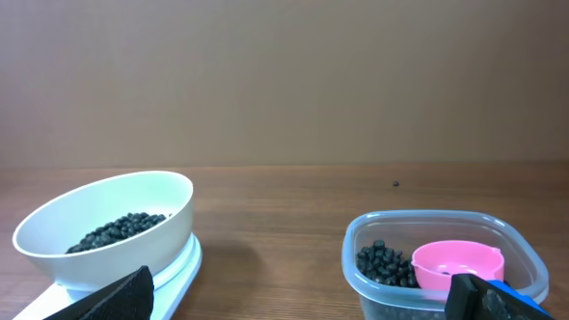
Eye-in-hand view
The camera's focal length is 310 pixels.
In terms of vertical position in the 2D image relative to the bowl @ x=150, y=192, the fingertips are further down.
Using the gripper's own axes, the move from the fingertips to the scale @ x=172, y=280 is 14.3 centimetres to the left, 17.0 centimetres down and 18.1 centimetres forward.
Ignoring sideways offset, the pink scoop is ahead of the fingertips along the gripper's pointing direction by 17.1 centimetres.
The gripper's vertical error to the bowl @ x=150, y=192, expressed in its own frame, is 12.0 centimetres down.
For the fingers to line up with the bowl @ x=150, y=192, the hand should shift 20.3 centimetres to the left.
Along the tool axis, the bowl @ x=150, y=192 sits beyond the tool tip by 28.4 centimetres.
